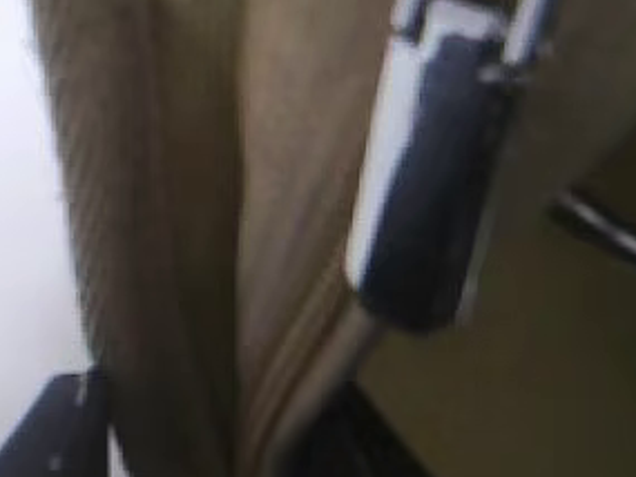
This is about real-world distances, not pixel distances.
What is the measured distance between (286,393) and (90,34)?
0.123 feet

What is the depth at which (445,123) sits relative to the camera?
80 millimetres

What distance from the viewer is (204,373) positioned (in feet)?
0.366

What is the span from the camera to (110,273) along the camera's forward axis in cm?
10.5

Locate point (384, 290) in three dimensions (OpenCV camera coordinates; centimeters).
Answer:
(0.5, 0.4, 8.5)

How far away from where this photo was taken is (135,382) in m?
0.110

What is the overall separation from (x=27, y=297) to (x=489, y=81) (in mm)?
250

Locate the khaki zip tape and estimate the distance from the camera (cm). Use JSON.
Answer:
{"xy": [295, 339], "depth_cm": 9.9}

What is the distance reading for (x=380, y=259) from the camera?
8.4 cm

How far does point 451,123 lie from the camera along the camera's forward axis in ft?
0.264

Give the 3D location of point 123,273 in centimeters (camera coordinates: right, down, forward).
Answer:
(-1.9, 0.3, 10.5)

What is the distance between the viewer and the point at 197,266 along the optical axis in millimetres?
109

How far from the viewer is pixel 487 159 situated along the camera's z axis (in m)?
0.081
